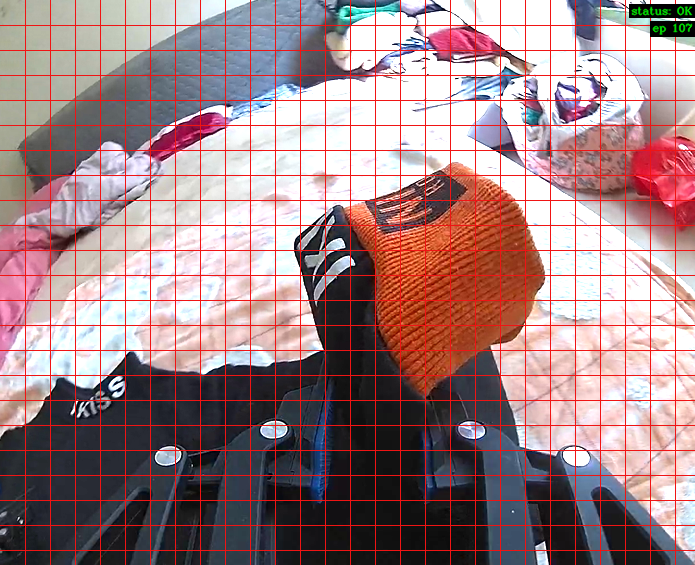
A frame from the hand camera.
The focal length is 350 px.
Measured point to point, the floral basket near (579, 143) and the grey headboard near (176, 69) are 76.0in apart.
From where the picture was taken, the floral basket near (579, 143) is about 35.7in away.
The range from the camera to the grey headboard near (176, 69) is 57.9in.
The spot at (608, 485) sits 1.9in from the camera.
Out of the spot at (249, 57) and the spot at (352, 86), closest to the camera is the spot at (352, 86).
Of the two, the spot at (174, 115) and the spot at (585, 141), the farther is the spot at (174, 115).
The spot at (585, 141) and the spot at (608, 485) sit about 48.3in from each other.
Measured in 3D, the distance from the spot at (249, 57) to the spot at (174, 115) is 19.9in.
